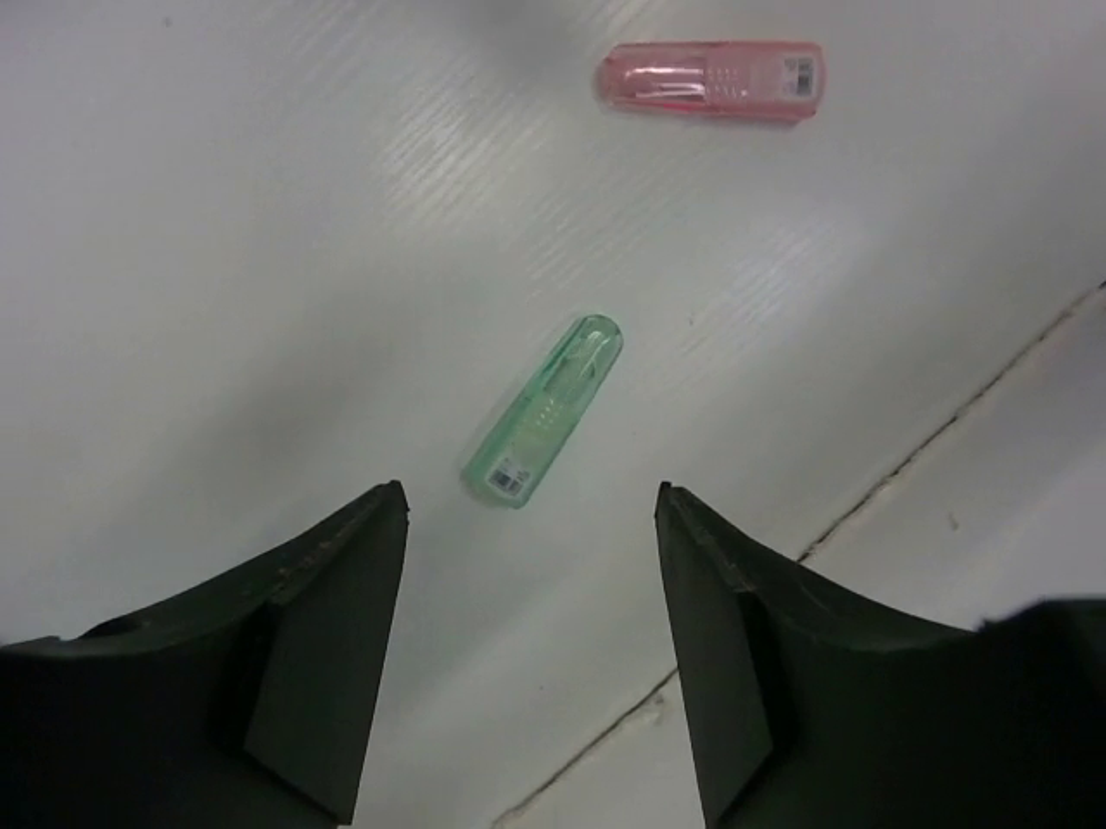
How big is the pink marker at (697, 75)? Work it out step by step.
Real size ≈ 8.3 cm
Edges: (600, 69), (823, 84)
Size in pixels = √((823 − 600)² + (84 − 69)²) = 224 px
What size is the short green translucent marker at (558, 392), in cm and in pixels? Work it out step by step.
Real size ≈ 8.6 cm
Edges: (486, 498), (608, 320)
Size in pixels = √((608 − 486)² + (498 − 320)²) = 216 px
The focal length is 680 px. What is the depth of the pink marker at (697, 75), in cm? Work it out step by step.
Depth = focal length × real size / size in pixels = 680 × 8.3 / 224 = 25.2 cm
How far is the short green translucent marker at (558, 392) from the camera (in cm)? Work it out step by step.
Depth = focal length × real size / size in pixels = 680 × 8.6 / 216 = 27.1 cm
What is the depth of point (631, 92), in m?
0.24
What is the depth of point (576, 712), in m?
0.31
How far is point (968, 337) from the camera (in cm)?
30.3
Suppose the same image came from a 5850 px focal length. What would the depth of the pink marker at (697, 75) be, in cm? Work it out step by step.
Depth = focal length × real size / size in pixels = 5850 × 8.3 / 224 = 216.8 cm
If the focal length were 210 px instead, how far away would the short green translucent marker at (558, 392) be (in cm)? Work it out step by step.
Depth = focal length × real size / size in pixels = 210 × 8.6 / 216 = 8.4 cm
